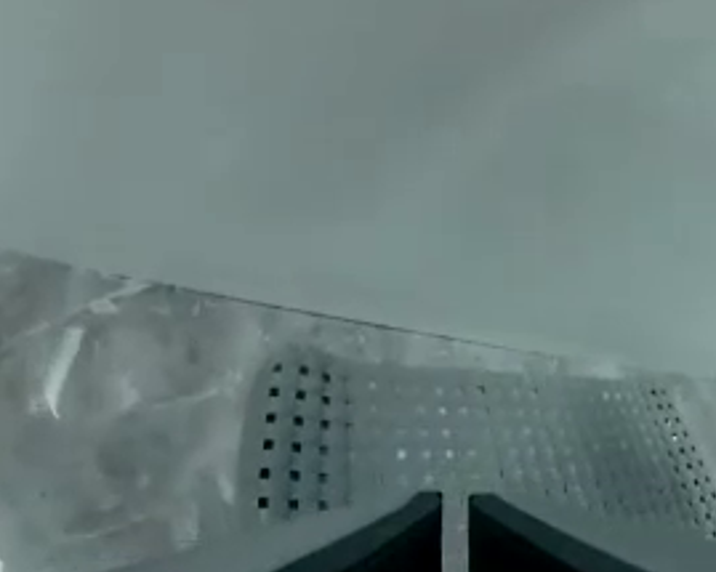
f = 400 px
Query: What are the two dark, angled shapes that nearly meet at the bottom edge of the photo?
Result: They are the fingers of the gripper.
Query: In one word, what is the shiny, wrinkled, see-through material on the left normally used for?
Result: Packaging
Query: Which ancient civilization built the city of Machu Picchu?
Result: The Inca civilization built Machu Picchu.
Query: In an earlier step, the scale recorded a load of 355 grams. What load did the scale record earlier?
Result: 355 grams
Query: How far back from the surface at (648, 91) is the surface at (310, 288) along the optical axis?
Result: 8.4 in.
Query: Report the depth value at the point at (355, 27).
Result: 11.5 in.
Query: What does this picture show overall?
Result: A close view of a grey surface dotted with rows of small square holes and a shiny, wrinkled see-through area beside it, below a plain pale surface, with two dark gripper fingers at the bottom.
